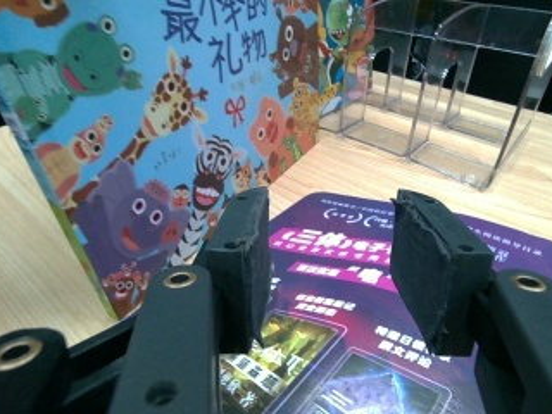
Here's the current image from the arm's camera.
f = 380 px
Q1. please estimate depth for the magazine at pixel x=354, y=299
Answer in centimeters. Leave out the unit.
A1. 18

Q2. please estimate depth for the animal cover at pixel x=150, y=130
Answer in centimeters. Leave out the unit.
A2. 20

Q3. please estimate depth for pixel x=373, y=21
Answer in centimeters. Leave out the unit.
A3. 38

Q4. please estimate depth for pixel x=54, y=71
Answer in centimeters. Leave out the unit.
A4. 15

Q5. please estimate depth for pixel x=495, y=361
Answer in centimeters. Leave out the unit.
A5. 7

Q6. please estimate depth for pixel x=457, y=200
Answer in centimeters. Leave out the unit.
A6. 31

